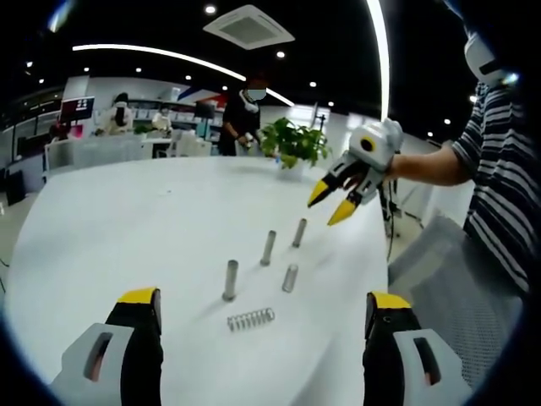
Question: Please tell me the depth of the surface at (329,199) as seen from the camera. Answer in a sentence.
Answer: Measured from the camera, the surface at (329,199) is 74.4 centimetres away.

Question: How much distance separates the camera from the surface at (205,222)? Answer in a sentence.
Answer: The z-distance from the camera to the surface at (205,222) is 36.2 centimetres.

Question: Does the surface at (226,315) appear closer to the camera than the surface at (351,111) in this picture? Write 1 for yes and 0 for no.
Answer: 1

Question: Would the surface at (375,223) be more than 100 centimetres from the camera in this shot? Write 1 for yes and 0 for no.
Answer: 0

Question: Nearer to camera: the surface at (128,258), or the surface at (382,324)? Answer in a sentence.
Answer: Checking the surface at (128,258) against the surface at (382,324), the one with less depth is the surface at (382,324).

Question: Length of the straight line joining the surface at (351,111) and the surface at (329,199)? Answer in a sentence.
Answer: The surface at (351,111) and the surface at (329,199) are 449.0 centimetres apart.

